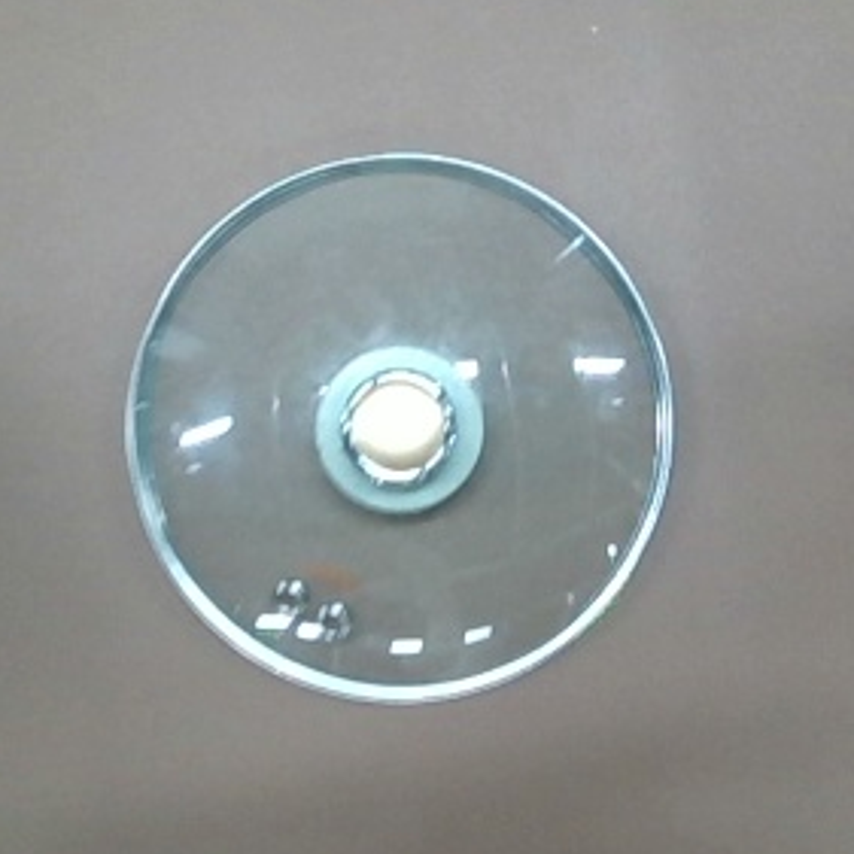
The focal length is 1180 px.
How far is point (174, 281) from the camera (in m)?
0.519
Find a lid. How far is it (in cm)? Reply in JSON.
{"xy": [399, 420], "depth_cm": 47.5}
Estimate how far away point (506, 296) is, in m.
0.526
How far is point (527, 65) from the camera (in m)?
0.528
